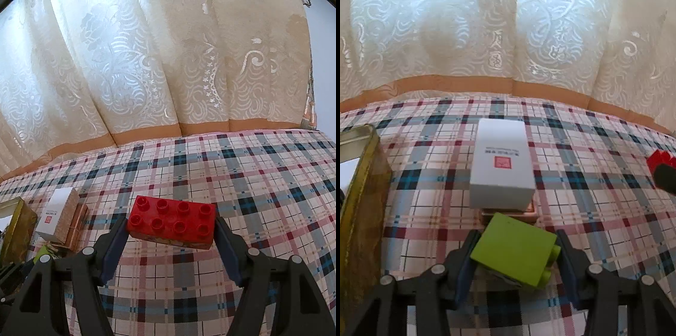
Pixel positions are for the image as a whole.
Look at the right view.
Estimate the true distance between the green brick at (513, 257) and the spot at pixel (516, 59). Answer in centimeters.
28.4 centimeters
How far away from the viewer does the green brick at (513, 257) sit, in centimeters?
8.4 centimeters
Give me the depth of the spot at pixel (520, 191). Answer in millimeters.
111 millimeters
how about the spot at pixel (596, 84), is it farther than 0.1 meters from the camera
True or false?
True
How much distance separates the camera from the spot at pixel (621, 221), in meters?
0.147 meters
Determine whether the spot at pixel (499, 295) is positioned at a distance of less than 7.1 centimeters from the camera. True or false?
False
